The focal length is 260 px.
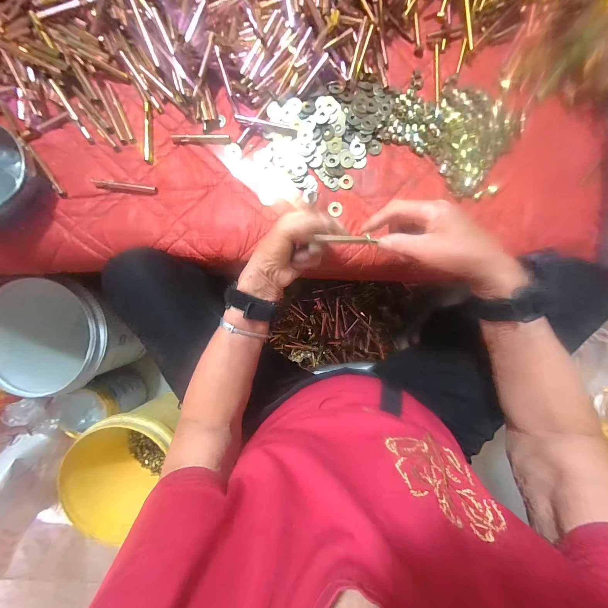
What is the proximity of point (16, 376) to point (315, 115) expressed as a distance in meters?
0.882

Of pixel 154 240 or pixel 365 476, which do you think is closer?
pixel 365 476

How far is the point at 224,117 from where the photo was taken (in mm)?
389

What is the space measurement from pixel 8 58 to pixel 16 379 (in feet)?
2.143

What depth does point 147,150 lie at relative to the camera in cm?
39.0

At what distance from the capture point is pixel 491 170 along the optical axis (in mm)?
383

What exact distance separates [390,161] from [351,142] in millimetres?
65

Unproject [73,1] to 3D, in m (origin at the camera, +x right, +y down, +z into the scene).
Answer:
(-0.326, -0.427, 0.364)

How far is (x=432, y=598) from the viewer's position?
151 mm

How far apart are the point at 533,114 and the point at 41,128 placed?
729 mm

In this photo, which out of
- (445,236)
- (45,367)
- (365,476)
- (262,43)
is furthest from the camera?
(45,367)

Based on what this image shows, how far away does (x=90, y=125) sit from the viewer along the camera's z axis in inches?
15.02

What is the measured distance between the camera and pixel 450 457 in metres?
0.257

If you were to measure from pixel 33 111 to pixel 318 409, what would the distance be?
23.18 inches

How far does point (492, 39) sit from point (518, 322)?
1.465 ft

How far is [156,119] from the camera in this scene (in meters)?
0.393

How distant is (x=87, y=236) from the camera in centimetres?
38.4

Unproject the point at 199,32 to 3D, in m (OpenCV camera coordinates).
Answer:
(-0.146, -0.381, 0.361)

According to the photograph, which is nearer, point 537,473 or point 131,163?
point 537,473

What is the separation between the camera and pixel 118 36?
37.6cm

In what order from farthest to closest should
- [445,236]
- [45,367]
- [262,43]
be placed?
1. [45,367]
2. [262,43]
3. [445,236]

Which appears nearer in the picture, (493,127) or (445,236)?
(445,236)

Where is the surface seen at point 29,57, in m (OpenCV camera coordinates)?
(-0.387, -0.347, 0.363)
